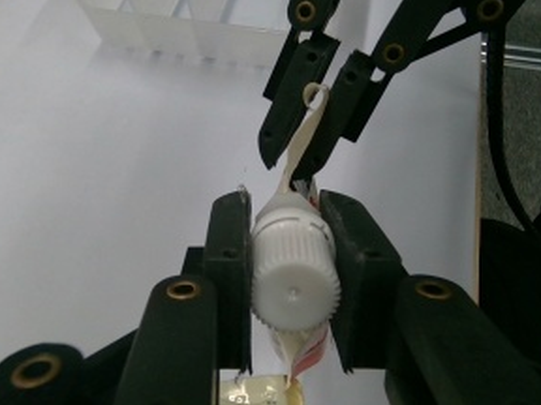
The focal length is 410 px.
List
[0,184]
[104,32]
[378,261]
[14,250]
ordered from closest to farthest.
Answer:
1. [378,261]
2. [14,250]
3. [0,184]
4. [104,32]

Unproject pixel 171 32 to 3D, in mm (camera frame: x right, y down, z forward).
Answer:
(-84, -144, 339)

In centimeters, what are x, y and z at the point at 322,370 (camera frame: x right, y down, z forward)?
(3.1, 10.2, 25.0)

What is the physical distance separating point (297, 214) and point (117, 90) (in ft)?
1.020

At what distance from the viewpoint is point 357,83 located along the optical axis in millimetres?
113

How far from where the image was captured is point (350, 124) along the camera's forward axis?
0.125m

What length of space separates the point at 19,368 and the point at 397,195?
27.9 cm

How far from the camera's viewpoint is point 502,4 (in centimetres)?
9.8

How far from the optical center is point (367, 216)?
3.70 inches

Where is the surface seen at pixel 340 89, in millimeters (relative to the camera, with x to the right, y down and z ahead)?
(19, -31, 114)

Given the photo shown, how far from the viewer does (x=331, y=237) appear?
0.299ft

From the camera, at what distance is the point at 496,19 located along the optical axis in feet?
0.323

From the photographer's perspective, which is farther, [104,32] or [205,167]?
[104,32]

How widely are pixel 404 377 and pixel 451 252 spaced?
23.3 cm

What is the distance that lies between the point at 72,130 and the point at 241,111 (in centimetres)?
14.3

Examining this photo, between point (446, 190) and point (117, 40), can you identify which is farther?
point (117, 40)

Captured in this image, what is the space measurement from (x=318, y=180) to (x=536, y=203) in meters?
0.819

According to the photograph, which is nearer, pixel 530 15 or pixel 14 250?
pixel 14 250

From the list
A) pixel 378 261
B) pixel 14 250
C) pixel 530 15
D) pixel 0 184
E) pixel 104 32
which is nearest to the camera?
pixel 378 261

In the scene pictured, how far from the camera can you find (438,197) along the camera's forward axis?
11.85 inches

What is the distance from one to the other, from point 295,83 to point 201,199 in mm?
196

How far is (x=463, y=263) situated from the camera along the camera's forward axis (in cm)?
27.9

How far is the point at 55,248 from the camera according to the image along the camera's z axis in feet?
0.936
